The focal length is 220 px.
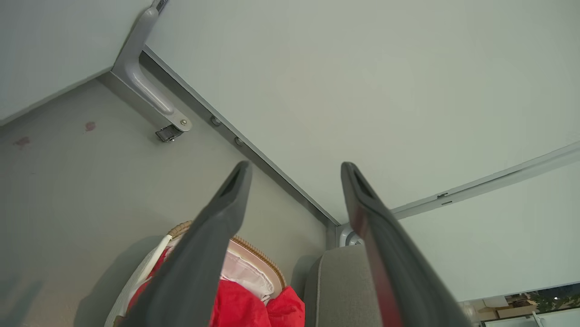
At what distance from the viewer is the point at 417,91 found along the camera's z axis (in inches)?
21.21

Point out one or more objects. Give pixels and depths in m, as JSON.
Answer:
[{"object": "clothing", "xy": [244, 306], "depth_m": 0.413}]

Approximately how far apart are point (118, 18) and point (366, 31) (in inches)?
18.25

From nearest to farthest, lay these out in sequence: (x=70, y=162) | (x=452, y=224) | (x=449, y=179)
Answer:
(x=70, y=162) → (x=449, y=179) → (x=452, y=224)

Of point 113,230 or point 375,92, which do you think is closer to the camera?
point 113,230

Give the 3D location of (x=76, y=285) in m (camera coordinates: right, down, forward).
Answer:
(-0.346, 0.208, 0.336)

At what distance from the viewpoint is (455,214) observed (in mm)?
806

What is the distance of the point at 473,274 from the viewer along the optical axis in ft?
3.46

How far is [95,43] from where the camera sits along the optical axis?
347 millimetres

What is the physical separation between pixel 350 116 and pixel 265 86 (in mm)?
243

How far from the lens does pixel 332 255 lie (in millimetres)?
660

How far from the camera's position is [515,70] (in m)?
0.46

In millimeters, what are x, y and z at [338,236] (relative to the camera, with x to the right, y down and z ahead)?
(201, 331, 914)

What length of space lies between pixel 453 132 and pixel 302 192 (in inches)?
19.88

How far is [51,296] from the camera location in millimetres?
308

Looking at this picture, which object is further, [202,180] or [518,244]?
[518,244]

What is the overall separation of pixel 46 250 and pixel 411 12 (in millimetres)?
774

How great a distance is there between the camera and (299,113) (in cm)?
62.5
